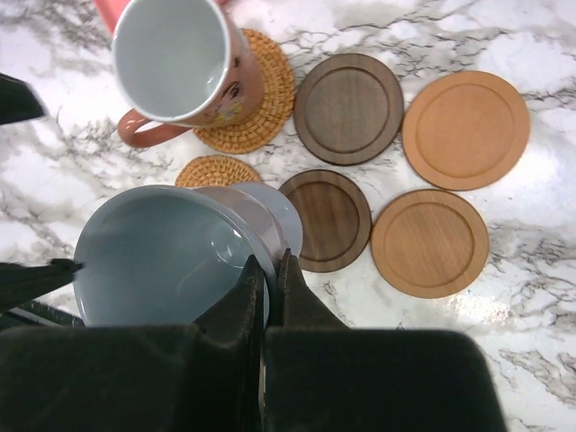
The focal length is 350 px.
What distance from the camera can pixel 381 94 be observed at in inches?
11.02

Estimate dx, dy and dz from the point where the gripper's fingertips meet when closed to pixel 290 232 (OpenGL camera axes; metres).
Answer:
(0.006, 0.011, -0.054)

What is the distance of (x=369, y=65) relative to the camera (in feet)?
0.92

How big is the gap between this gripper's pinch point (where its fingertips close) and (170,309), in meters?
0.06

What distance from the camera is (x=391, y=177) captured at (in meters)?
0.29

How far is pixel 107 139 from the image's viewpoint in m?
0.36

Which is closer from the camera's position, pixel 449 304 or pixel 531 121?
pixel 531 121

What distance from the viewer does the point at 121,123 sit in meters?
0.25

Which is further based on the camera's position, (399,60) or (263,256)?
(399,60)

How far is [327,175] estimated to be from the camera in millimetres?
299

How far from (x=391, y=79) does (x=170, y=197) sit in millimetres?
214

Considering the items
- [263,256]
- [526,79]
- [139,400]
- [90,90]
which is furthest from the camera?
[90,90]

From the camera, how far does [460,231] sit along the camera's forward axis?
0.28 m

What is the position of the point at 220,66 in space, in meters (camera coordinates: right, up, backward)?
(-0.059, 0.130, -0.301)

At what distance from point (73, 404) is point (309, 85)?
0.966 feet

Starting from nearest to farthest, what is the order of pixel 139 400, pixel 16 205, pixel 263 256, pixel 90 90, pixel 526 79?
1. pixel 139 400
2. pixel 263 256
3. pixel 526 79
4. pixel 90 90
5. pixel 16 205

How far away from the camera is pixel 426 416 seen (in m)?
0.03

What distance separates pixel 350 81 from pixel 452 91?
7.8 centimetres

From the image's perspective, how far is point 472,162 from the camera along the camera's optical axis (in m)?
0.27

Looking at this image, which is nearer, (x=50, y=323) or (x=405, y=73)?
(x=405, y=73)

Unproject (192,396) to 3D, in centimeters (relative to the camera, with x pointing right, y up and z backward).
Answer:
(-1.1, -2.1, -4.0)

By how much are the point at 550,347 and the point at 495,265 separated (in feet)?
0.26

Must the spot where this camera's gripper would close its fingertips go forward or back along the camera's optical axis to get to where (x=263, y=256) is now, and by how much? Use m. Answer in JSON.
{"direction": "back", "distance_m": 0.025}

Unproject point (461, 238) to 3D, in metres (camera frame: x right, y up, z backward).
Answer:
(0.135, -0.017, -0.278)

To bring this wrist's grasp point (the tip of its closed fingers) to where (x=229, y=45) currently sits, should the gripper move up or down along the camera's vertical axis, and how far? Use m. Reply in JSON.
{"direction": "up", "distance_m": 0.118}

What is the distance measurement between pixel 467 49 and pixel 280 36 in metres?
0.15

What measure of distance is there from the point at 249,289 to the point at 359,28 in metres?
0.26
